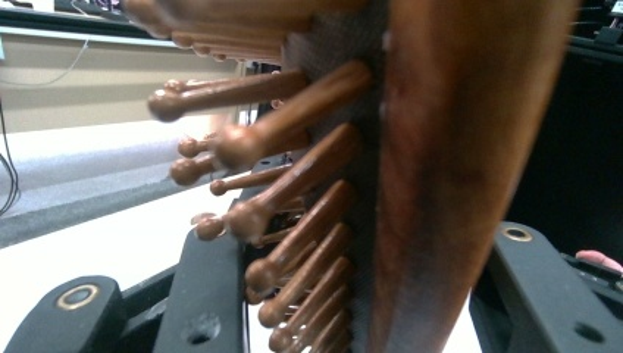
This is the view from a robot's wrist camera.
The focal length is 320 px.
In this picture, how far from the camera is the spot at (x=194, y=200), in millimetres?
502
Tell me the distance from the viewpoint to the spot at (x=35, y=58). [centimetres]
111.0
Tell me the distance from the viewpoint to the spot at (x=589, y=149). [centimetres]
97.0
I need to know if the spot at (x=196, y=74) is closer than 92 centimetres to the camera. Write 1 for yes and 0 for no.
0
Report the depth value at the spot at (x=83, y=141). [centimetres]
137.6
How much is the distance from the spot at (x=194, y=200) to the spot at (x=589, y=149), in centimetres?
114.5
